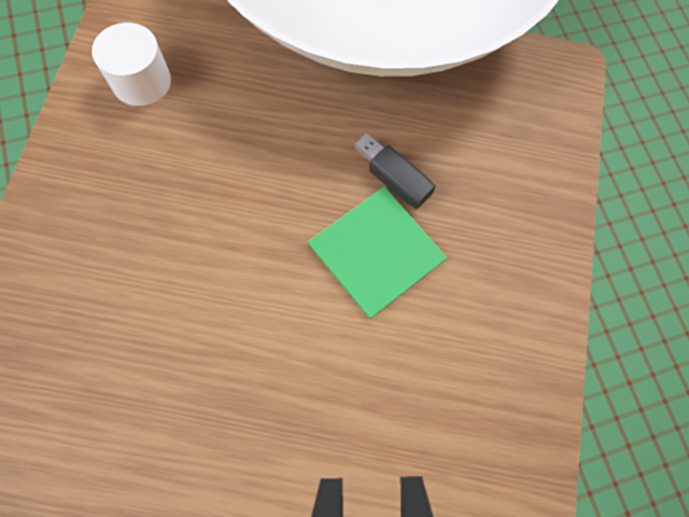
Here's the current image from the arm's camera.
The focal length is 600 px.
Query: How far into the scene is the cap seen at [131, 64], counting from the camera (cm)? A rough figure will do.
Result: About 28 cm from the camera.
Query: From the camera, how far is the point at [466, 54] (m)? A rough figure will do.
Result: Roughly 0.25 m from the viewpoint.
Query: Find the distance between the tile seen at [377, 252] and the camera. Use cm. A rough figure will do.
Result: Around 27 cm.
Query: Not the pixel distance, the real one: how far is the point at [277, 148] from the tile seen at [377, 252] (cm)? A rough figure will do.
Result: Around 7 cm, point to point.
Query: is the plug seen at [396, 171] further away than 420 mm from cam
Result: no
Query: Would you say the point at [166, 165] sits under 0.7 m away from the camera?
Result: yes
